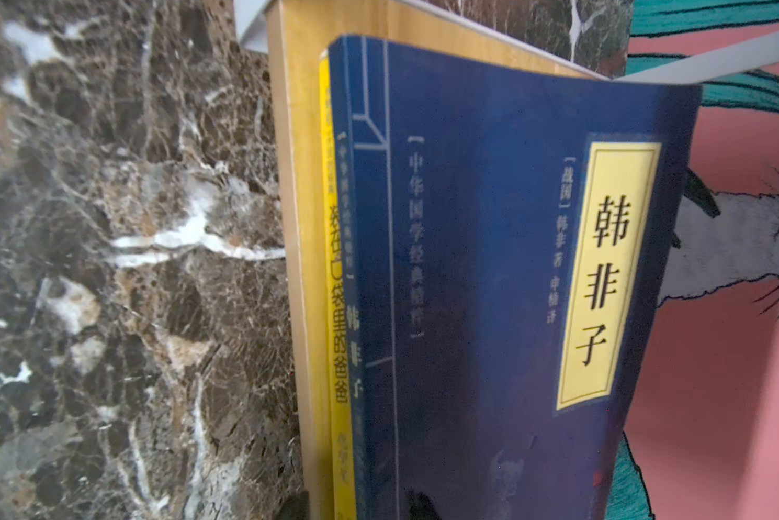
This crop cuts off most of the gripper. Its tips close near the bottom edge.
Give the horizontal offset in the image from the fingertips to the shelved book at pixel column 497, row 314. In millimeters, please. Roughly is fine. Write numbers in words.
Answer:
forty-nine millimetres right
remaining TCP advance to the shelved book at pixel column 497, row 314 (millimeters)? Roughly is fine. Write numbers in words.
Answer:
forty-one millimetres
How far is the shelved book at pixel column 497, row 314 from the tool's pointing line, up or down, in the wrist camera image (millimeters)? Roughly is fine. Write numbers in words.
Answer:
thirty-five millimetres up
